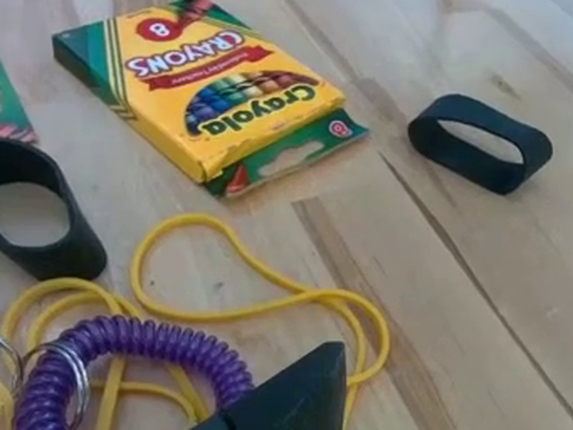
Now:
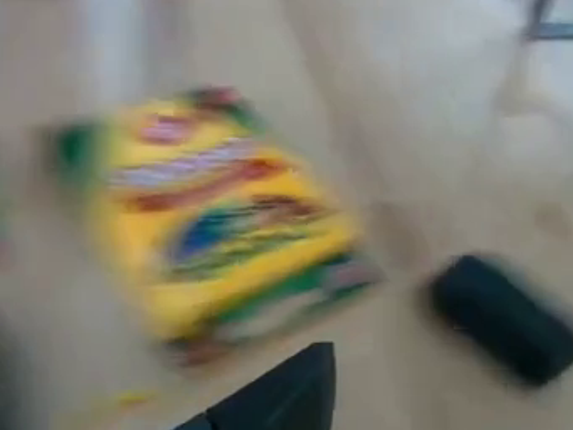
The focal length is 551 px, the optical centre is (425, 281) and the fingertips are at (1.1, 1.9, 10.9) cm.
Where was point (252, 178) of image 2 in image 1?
[240, 61]
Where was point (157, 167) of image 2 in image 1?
[157, 56]
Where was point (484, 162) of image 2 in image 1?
[435, 47]
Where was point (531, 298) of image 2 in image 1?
[505, 114]
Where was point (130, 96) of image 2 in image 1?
[112, 14]
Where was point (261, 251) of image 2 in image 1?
[262, 112]
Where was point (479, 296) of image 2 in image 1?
[459, 120]
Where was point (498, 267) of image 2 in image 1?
[473, 98]
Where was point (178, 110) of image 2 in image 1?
[163, 14]
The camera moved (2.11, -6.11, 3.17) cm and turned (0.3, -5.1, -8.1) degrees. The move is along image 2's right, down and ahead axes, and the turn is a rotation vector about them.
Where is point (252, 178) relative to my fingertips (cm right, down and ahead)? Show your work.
In image 1: (240, 61)
Lens distortion: small
Corrected for the turn = (240, 61) rotated by (-0.3, 5.1, 8.1) degrees = (325, 49)
Disparity in y = 49 - 178 = -129 px
Pixels from centre = 49 - 281 = -232 px
Depth = (focal length * move down - pixels from centre * move ahead) / disparity = (551 * (-6.11) - (-232) * 3.17) / (-129) = (-3366.61 - (-735.44)) / (-129) = -2631.17 / (-129) = 20.4 cm
Right of the camera = (x - centre x) * depth / focal length = (252 - 425) * 20.4 / 551 = -6.4 cm
Down from the camera = (y - centre y) * depth / focal length = (178 - 281) * 20.4 / 551 = -3.8 cm
Offset = (right, down, depth) - fingertips = (-6.4, -3.8, 20.4) - (1.1, 1.9, 10.9) = (-7.5, -5.7, 9.5) cm
Would the fingertips close on that exact spot? no
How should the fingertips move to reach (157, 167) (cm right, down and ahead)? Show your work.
In image 1: (157, 56)
Lens distortion: small
Corrected for the turn = (157, 56) rotated by (-0.3, 5.1, 8.1) degrees = (248, 36)
Disparity in y = 36 - 167 = -131 px
Pixels from centre = 36 - 281 = -245 px
Depth = (focal length * move down - pixels from centre * move ahead) / disparity = (551 * (-6.11) - (-245) * 3.17) / (-131) = (-3366.61 - (-776.65)) / (-131) = -2589.96 / (-131) = 19.8 cm
Right of the camera = (x - centre x) * depth / focal length = (157 - 425) * 19.8 / 551 = -9.6 cm
Down from the camera = (y - centre y) * depth / focal length = (167 - 281) * 19.8 / 551 = -4.1 cm
Offset = (right, down, depth) - fingertips = (-9.6, -4.1, 19.8) - (1.1, 1.9, 10.9) = (-10.7, -6.0, 8.9) cm
Would the fingertips close on that exact spot? no
